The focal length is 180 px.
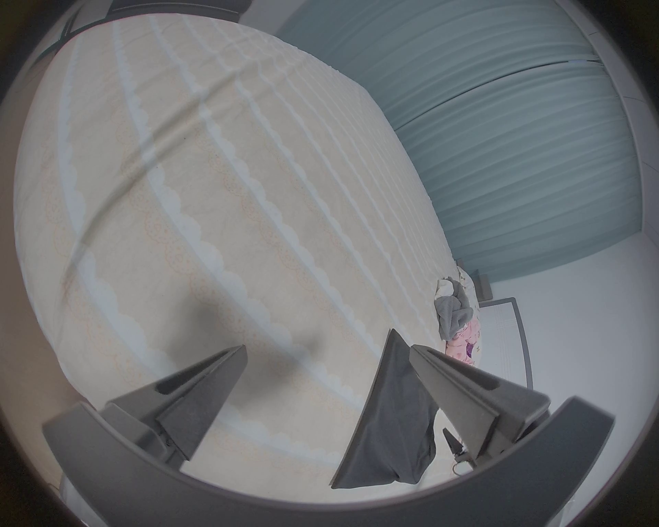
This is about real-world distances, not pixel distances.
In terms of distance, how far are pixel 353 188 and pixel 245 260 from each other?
0.23m

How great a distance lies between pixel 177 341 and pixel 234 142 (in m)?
0.19

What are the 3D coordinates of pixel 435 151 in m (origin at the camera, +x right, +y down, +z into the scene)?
(0.826, -0.869, 1.112)

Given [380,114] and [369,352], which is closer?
[369,352]

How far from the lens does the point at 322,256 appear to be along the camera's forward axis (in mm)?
204

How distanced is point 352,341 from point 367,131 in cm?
59.1

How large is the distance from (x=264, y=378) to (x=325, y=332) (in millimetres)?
77

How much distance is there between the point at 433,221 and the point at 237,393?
106.6 cm

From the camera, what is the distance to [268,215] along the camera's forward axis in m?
0.17

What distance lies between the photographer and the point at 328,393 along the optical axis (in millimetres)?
162

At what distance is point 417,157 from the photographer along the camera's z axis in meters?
1.21

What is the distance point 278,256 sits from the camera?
6.43 inches

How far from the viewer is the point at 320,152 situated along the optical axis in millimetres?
258

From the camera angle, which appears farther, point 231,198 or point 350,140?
point 350,140

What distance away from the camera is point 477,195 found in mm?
1120

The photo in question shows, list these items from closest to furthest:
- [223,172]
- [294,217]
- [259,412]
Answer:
1. [259,412]
2. [223,172]
3. [294,217]

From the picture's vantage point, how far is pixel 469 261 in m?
1.46

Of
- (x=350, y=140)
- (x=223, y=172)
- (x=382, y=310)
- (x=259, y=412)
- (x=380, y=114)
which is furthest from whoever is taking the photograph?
(x=380, y=114)

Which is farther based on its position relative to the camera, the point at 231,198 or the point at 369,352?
the point at 369,352

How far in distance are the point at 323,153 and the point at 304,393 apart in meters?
0.32

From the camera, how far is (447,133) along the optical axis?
98.6 centimetres

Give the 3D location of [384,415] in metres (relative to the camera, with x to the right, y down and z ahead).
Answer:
(0.079, 0.213, 0.197)

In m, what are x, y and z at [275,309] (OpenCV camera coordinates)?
(-0.047, 0.040, 0.148)
